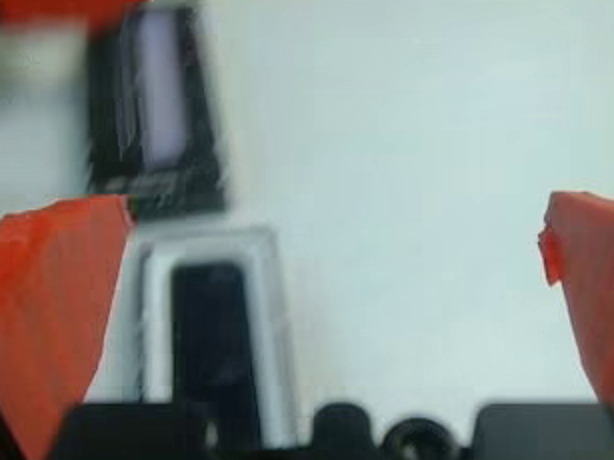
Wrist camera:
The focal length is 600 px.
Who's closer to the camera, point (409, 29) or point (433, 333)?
point (433, 333)

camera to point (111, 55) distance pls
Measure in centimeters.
26.8

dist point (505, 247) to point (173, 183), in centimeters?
14.1

